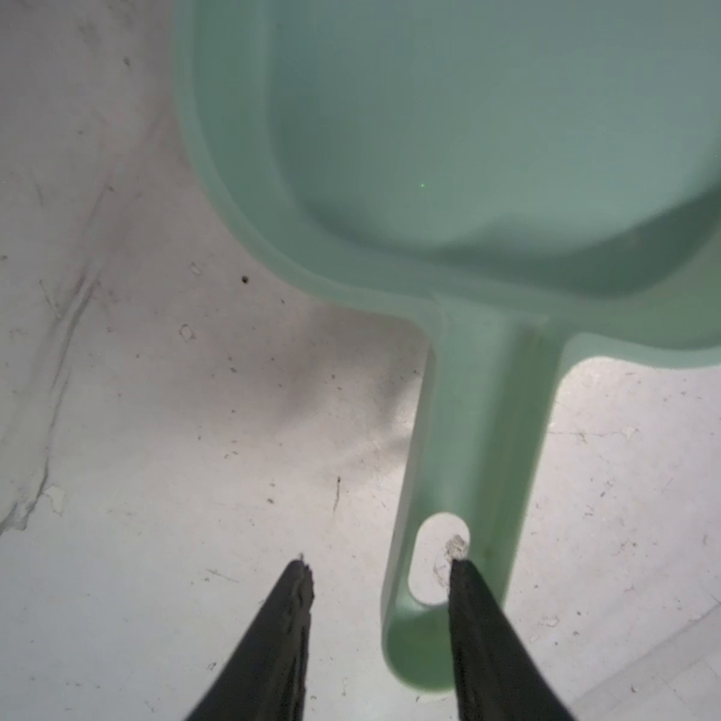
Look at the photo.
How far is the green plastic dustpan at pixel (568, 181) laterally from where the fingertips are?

Roughly 4.9 cm to the right for the green plastic dustpan at pixel (568, 181).

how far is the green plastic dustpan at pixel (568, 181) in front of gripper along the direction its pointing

Looks like 5.0 cm.

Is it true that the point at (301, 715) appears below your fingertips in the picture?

Yes.

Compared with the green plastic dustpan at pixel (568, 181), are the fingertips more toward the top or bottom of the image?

The fingertips are nearer the bottom of the image than the green plastic dustpan at pixel (568, 181).

